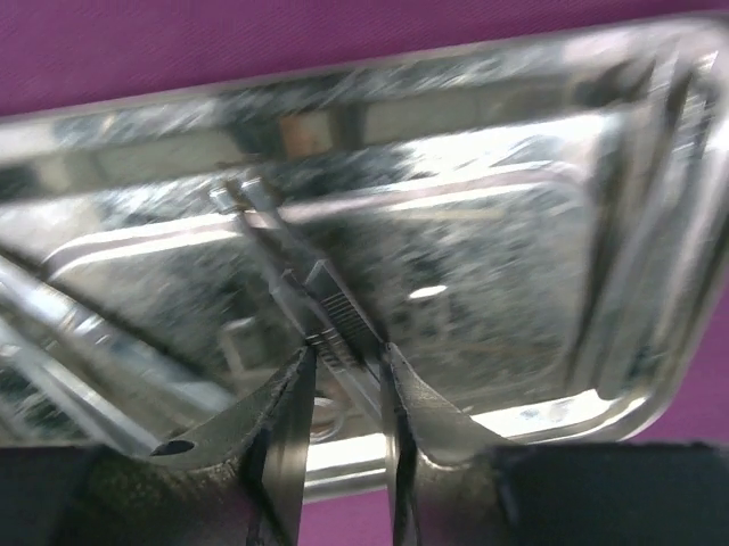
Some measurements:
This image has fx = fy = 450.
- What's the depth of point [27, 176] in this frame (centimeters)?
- about 10.4cm
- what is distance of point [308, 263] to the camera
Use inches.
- about 4.9in
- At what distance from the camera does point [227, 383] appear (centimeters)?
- about 14.9cm
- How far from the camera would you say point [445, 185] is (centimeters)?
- about 11.7cm
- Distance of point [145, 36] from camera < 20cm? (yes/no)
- yes
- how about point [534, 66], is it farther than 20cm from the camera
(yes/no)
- no
